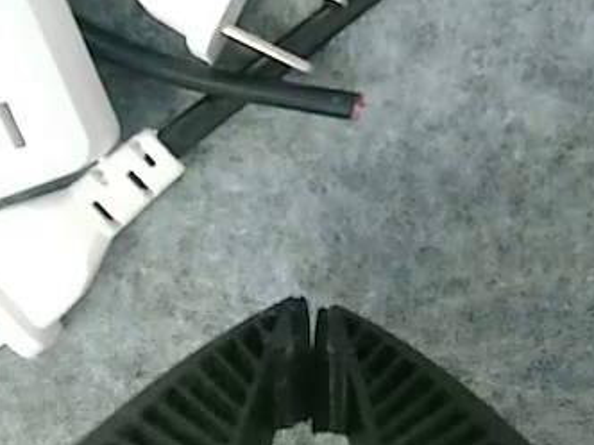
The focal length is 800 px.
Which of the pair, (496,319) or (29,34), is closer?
(29,34)

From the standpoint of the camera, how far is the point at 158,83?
13.9 cm

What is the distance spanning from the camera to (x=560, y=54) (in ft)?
0.45

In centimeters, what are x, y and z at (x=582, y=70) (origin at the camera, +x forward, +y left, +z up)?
(13.6, -5.0, 2.7)

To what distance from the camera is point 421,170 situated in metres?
0.14

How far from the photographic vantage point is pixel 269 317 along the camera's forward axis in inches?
4.89

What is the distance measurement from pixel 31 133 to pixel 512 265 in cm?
8.1

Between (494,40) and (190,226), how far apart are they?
62mm

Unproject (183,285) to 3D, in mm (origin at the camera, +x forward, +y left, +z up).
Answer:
(142, 19, -11)

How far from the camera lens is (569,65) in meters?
0.14

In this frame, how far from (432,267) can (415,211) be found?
10 millimetres

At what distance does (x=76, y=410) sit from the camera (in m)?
0.14

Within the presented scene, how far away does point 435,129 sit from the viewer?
5.43 inches

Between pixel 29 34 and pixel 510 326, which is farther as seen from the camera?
pixel 510 326

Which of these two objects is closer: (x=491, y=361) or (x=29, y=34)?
(x=29, y=34)

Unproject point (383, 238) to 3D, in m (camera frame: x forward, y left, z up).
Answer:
(0.140, -0.015, -0.003)

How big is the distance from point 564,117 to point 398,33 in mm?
33

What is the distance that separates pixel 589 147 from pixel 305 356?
6.2cm

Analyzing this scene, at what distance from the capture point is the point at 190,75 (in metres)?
0.13

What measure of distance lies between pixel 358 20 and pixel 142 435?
77 mm

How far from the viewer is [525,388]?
5.57 inches
